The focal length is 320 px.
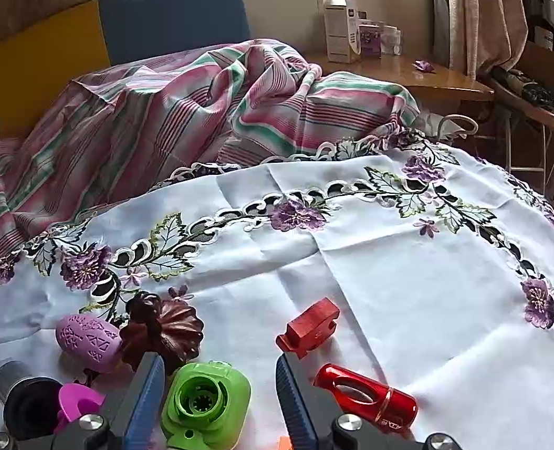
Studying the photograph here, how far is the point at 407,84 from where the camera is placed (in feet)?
2.439

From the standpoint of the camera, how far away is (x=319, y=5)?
104.1cm

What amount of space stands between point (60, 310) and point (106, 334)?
0.292ft

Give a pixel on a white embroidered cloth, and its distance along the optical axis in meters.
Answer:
(409, 263), 0.295 meters

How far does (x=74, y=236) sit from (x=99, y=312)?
0.137m

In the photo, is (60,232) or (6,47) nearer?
(60,232)

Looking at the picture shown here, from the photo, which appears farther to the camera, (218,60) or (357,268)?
(218,60)

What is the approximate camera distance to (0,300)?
265 millimetres

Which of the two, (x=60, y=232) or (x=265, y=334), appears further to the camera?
(x=60, y=232)

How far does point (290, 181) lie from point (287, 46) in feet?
1.379

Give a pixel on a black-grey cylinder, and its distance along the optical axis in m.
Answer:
[26, 397], 0.146 m

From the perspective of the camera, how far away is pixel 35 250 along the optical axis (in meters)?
0.326

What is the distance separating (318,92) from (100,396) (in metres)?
0.485

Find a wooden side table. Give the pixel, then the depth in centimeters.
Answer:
[436,80], 81.6 centimeters

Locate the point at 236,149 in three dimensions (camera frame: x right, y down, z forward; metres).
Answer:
(-0.056, -0.108, 0.452)

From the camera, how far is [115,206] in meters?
0.384

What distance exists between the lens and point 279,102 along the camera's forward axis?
1.492 feet

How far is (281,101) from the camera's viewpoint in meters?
0.455

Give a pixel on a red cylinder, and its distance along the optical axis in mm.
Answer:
[368,397], 179 mm

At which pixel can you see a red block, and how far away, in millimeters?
[308,327], 214 millimeters

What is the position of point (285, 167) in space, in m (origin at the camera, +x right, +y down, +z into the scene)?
(0.013, -0.075, 0.414)

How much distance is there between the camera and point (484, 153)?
3.070ft
